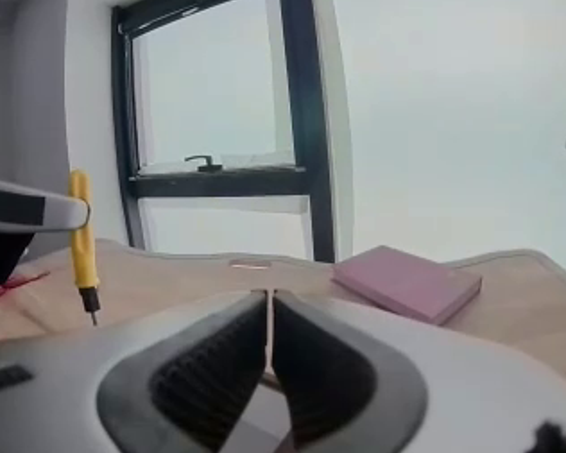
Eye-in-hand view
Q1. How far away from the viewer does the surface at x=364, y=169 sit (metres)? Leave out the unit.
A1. 0.950

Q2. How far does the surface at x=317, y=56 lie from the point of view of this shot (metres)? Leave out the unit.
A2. 0.766

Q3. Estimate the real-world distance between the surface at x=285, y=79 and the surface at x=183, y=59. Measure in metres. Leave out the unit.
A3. 0.491

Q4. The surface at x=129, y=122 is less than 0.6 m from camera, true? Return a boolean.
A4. False

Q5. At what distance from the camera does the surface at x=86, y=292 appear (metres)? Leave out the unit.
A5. 0.190

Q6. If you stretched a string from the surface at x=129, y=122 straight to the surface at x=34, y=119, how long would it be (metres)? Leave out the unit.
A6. 0.467

